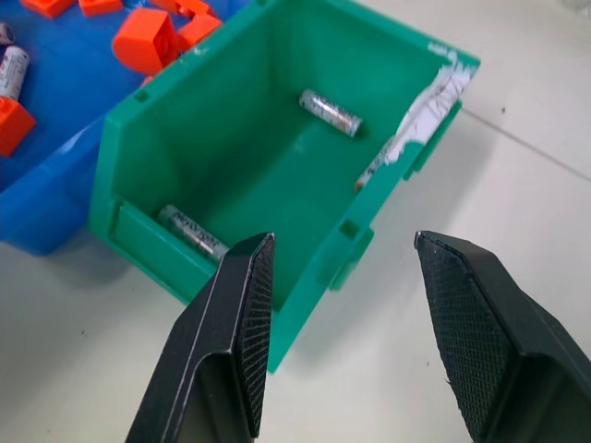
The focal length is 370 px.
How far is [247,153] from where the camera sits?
10.10 inches

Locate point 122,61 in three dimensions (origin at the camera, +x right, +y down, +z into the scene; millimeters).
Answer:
(-125, -119, 268)

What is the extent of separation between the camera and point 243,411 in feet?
0.216

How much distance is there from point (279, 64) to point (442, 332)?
221 mm

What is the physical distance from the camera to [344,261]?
0.527 feet

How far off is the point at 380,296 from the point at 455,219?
0.081m

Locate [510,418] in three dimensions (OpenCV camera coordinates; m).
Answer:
(0.038, 0.034, 0.062)

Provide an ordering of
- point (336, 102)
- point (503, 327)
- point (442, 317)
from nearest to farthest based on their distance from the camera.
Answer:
1. point (503, 327)
2. point (442, 317)
3. point (336, 102)

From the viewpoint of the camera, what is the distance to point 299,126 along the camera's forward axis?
272 millimetres

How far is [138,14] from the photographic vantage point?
0.264 metres

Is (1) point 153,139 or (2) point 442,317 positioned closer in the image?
(2) point 442,317

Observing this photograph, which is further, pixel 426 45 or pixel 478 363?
pixel 426 45

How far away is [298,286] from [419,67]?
154 mm

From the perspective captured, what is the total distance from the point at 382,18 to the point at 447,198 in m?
0.122

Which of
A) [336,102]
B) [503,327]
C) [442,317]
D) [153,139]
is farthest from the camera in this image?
[336,102]

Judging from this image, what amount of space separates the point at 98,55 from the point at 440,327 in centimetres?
31.1

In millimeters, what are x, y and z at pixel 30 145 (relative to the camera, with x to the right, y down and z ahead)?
(-174, -51, 241)

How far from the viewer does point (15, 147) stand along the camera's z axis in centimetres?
23.7

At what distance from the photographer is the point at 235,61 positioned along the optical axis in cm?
21.3

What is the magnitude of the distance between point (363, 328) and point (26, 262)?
18.4cm

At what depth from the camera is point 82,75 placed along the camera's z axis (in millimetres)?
271

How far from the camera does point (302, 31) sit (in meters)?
0.239
